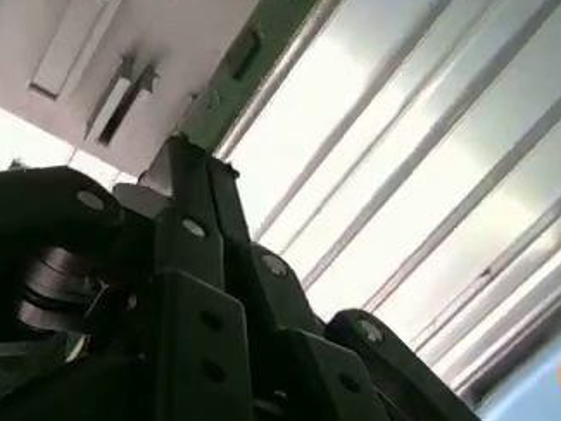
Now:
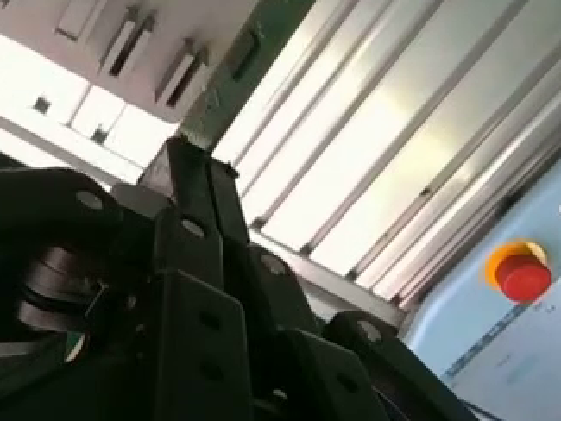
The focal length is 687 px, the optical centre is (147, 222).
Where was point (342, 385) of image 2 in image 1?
on the gripper
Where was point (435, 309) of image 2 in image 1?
[499, 411]
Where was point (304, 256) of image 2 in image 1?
hidden
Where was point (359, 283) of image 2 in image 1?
hidden
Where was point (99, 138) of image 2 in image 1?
hidden
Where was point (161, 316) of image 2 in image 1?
on the gripper
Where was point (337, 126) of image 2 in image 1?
[382, 198]
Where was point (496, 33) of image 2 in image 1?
out of view
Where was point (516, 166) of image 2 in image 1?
out of view
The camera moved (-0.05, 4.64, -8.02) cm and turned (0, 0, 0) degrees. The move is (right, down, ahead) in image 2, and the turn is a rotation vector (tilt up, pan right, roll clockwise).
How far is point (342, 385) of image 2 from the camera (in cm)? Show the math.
Same point in image 1: it moves with the camera, so can't triangulate
Estimated depth ~ 9.6 cm
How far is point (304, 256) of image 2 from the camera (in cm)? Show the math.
Same point in image 1: hidden, so can't triangulate
Estimated depth ~ 46.6 cm
